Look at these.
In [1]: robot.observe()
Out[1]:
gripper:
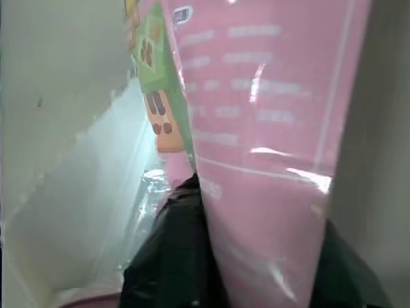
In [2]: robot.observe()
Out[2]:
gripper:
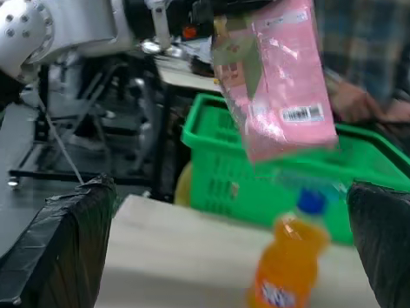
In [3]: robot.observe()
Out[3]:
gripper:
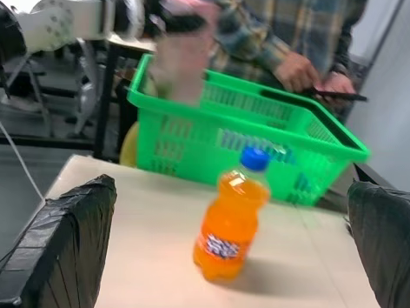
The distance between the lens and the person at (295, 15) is 90.1 cm.
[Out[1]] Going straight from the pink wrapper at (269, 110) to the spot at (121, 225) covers 7.7 cm.
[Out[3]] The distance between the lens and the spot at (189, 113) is 52.3 cm.
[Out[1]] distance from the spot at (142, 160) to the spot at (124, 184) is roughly 1.0 cm
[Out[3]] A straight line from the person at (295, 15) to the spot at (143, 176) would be 62.3 cm long.
